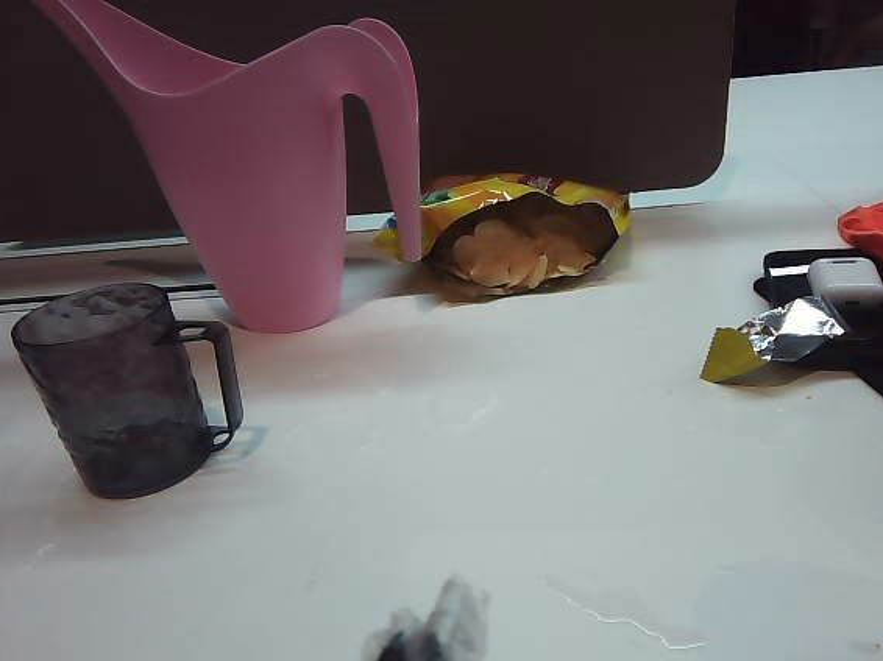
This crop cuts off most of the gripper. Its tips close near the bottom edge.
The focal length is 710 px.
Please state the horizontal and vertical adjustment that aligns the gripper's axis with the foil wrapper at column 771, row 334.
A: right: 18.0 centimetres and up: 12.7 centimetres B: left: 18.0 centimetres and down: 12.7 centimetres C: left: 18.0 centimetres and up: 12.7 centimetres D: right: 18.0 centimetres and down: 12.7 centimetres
D
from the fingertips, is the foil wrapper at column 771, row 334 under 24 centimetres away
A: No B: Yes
A
